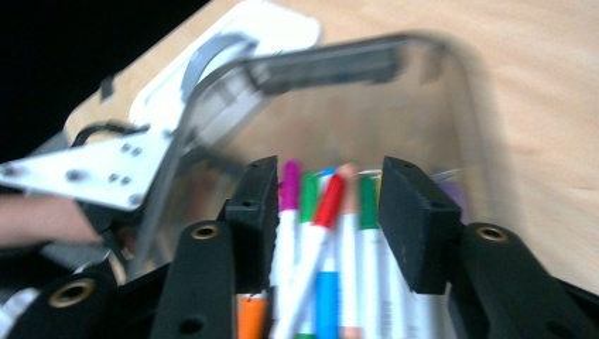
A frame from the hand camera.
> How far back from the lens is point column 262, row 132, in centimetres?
26.5 centimetres, roughly.
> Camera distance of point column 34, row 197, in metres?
About 0.279 metres.
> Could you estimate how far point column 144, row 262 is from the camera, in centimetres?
It's 15.1 centimetres away.
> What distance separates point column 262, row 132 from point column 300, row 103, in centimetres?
5.4 centimetres or so.
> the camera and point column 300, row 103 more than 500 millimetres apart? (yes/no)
No.
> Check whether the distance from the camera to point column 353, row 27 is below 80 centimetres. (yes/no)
Yes.
